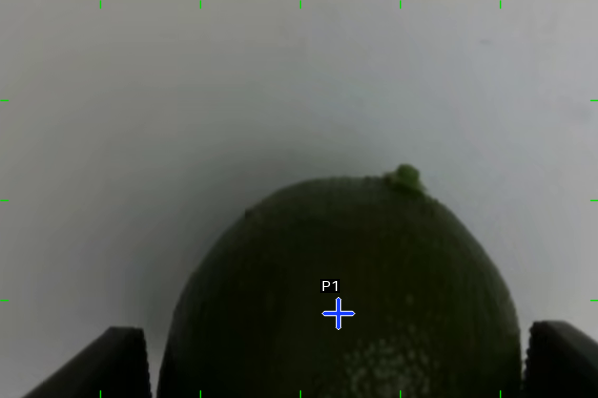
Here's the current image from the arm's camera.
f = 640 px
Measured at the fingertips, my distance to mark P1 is 34 millimeters.
